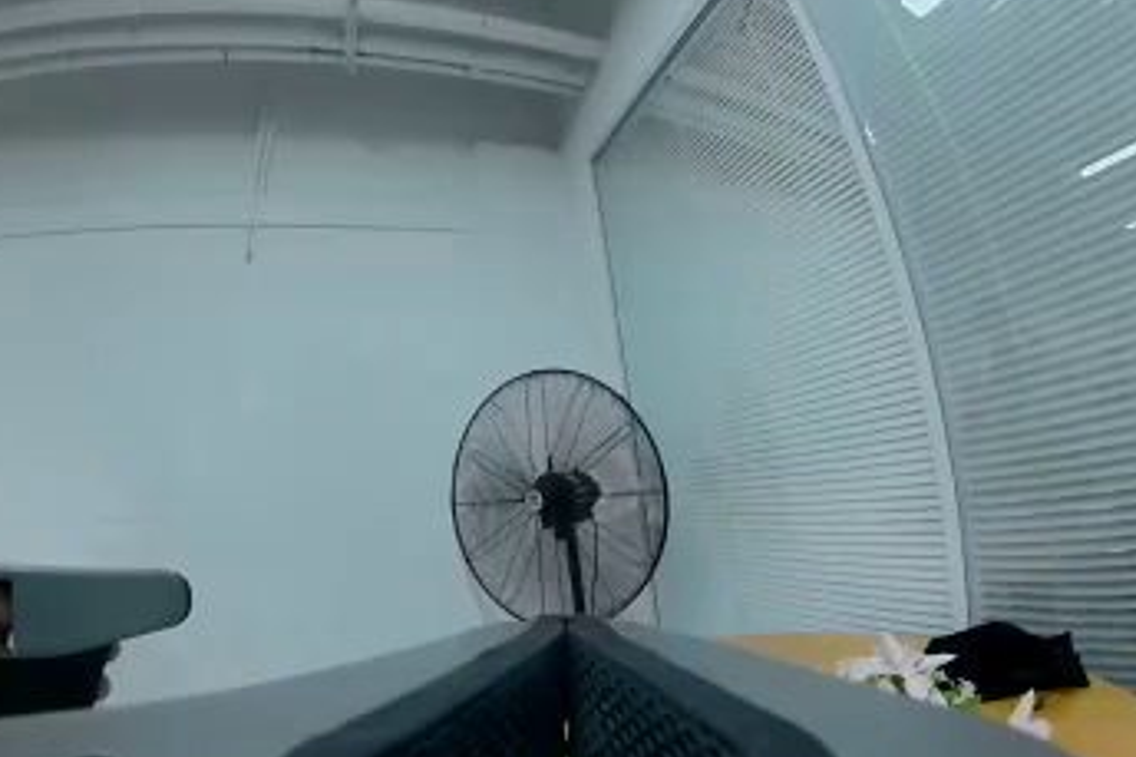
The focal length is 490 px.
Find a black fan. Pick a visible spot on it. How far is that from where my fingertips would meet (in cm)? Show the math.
Where the fingertips would meet: pixel (534, 600), depth ≈ 10.7 cm
Black fan: pixel (563, 484), depth ≈ 149.4 cm
Ahead = object depth - fingertip depth = 149.4 - 10.7 = 138.7 cm
Right of the fingertips ≈ 0.1 cm
Down from the fingertips ≈ 30.5 cm
Total distance = √(ahead² + right² + down²) = √(138.7² + 0.1² + 30.5²) = 142.0 cm
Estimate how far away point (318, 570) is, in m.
1.527
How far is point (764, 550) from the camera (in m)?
1.183
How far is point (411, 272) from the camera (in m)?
1.947
